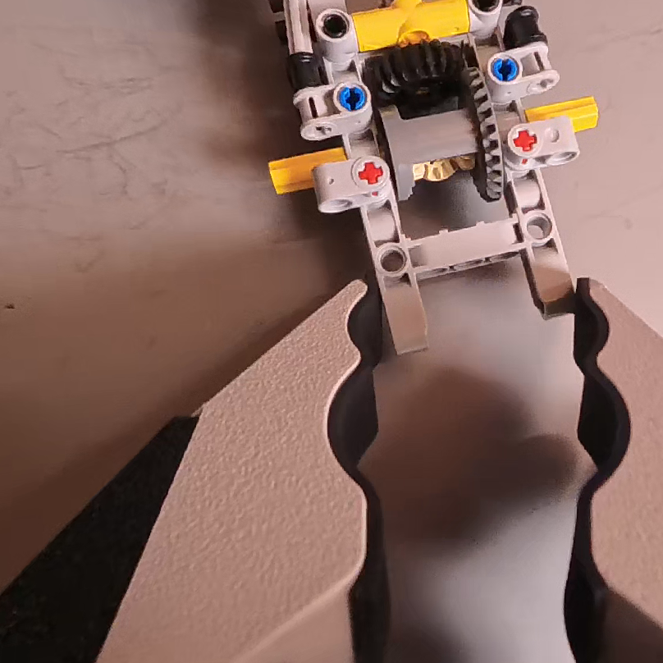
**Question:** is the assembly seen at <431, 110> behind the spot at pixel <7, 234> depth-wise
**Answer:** no

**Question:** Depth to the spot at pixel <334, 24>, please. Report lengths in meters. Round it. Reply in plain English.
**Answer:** The spot at pixel <334, 24> lies at roughly 0.14 meters from the camera.

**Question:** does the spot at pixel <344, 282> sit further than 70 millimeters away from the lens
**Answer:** yes

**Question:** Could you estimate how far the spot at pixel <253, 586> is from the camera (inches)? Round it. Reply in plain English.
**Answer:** Seen from the camera, the spot at pixel <253, 586> lies at a depth of 3 inches.

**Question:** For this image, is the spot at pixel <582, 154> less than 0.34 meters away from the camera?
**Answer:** yes

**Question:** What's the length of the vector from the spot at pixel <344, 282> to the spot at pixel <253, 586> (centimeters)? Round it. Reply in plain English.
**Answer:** A straight line from the spot at pixel <344, 282> to the spot at pixel <253, 586> would be 10 centimeters long.

